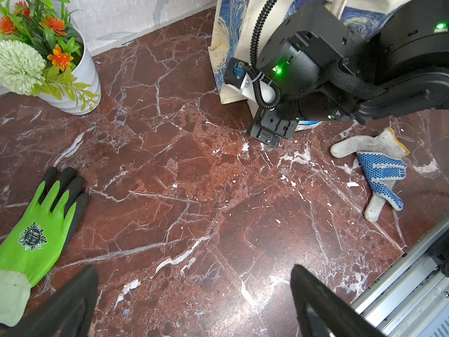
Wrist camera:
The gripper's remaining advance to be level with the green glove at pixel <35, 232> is 185 millimeters.
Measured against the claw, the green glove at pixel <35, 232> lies left.
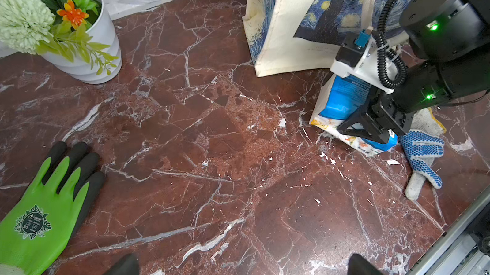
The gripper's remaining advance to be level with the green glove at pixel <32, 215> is 165 millimeters.
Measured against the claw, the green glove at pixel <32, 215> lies left.
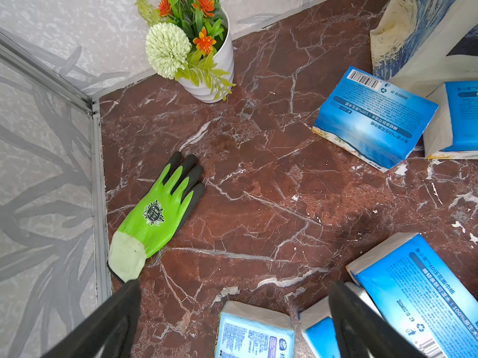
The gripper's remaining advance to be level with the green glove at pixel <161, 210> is 243 millimeters.
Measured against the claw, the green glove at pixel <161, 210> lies left.
